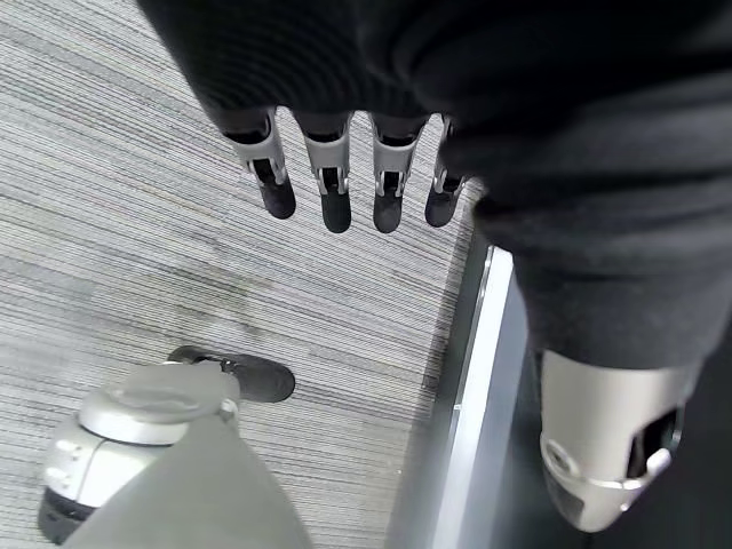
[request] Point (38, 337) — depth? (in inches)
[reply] 17.1 inches.
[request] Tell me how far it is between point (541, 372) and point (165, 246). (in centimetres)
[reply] 52.8 centimetres.
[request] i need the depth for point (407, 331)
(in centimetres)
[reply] 61.9 centimetres.
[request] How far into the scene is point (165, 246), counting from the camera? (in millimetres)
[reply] 487 millimetres.
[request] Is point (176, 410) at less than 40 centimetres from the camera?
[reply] Yes.
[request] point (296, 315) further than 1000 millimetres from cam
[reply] No.
